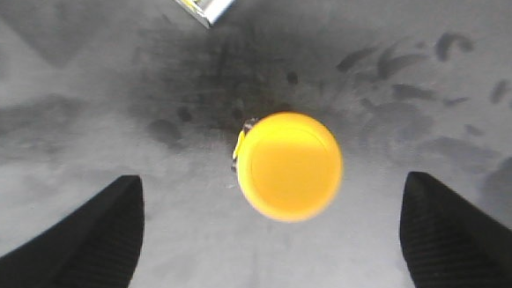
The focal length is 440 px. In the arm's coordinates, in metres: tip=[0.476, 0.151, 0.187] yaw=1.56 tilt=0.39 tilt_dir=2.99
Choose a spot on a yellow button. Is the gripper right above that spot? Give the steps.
Yellow button: pixel (290, 159)
Where the gripper would land: (266, 182)
Offset right in the image ~ 0.009 m
Offset up in the image ~ 0.008 m
Image right, in the arm's axes = (cos(yaw), sin(yaw)) = (cos(1.56), sin(1.56)) = (0.011, 1.000)
Image up, in the arm's axes = (-sin(yaw), cos(yaw)) = (-1.000, 0.011)
Move = offset right * image right + offset up * image up = 0.009 * (0.011, 1.000) + 0.008 * (-1.000, 0.011) = (-0.008, 0.009) m
Target = tip + move = (0.476, 0.151) + (-0.008, 0.009) = (0.468, 0.160) m
Length of the move = sqrt((-0.008)**2 + 0.009**2) = 0.012 m
Lined up (within 0.02 m)? 0.012 < 0.02, so yes
